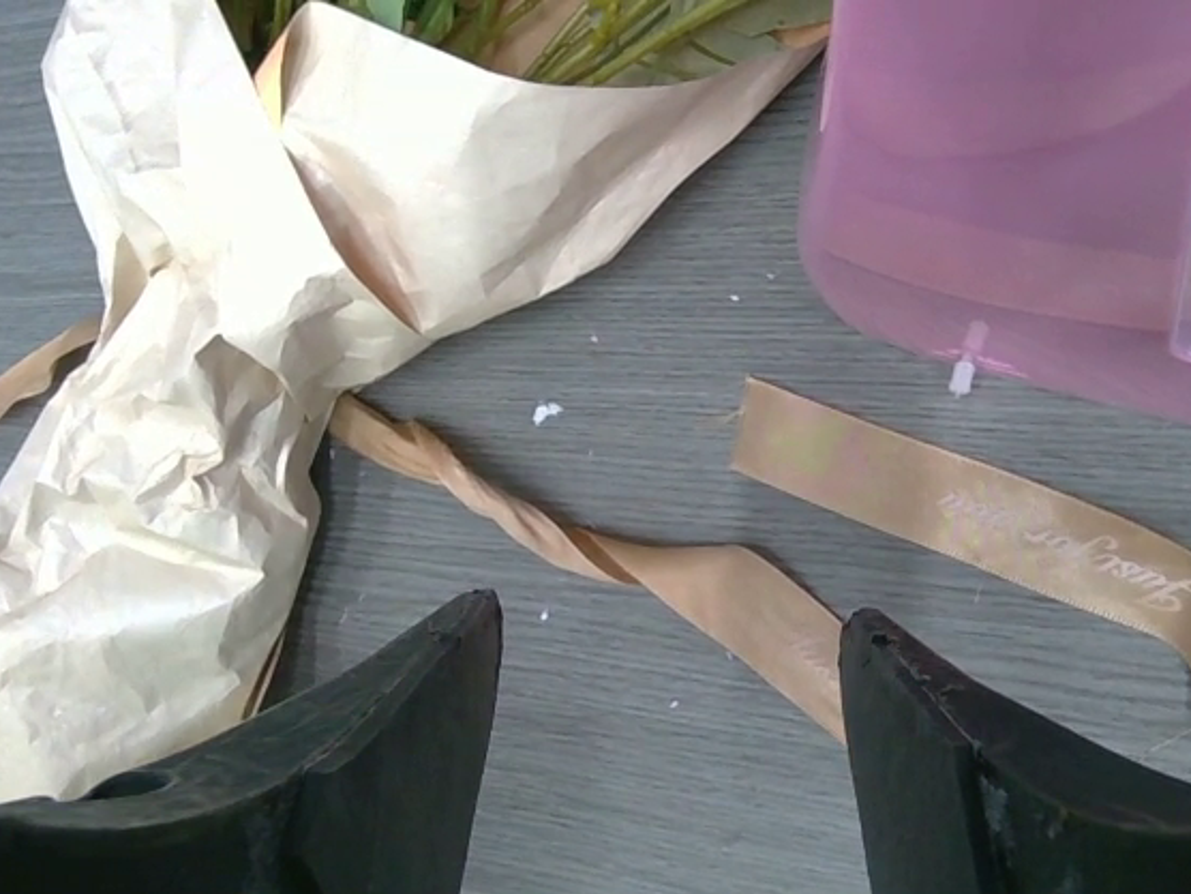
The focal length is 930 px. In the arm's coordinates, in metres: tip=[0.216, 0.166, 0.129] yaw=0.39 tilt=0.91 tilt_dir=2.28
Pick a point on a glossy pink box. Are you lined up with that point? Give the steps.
Glossy pink box: at (1084, 166)
Where the gripper would land if it went straight down: (831, 565)
Gap right in the picture ~ 0.061 m
Gap up in the picture ~ 0.061 m
Picture right, in the arm's axes = (cos(yaw), sin(yaw)) = (cos(0.39), sin(0.39)) = (0.925, 0.380)
Picture up, in the arm's axes = (-sin(yaw), cos(yaw)) = (-0.380, 0.925)
Move = gap right * picture right + gap up * picture up = 0.061 * (0.925, 0.380) + 0.061 * (-0.380, 0.925) = (0.033, 0.080) m
New position = tip + move = (0.216, 0.166) + (0.033, 0.080) = (0.249, 0.246) m
Length of the move = sqrt(0.033**2 + 0.080**2) = 0.087 m
Lined up (within 0.02 m)? 0.087 >= 0.02, so no
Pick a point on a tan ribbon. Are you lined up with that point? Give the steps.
Tan ribbon: at (896, 483)
Where the gripper would land if it went straight down: (831, 565)
Gap right in the picture ~ 0.017 m
Gap up in the picture ~ 0.023 m
Picture right, in the arm's axes = (cos(yaw), sin(yaw)) = (cos(0.39), sin(0.39)) = (0.925, 0.380)
Picture up, in the arm's axes = (-sin(yaw), cos(yaw)) = (-0.380, 0.925)
Move = gap right * picture right + gap up * picture up = 0.017 * (0.925, 0.380) + 0.023 * (-0.380, 0.925) = (0.007, 0.028) m
New position = tip + move = (0.216, 0.166) + (0.007, 0.028) = (0.223, 0.194) m
Length of the move = sqrt(0.007**2 + 0.028**2) = 0.029 m
Lined up (within 0.02 m)? 0.029 >= 0.02, so no
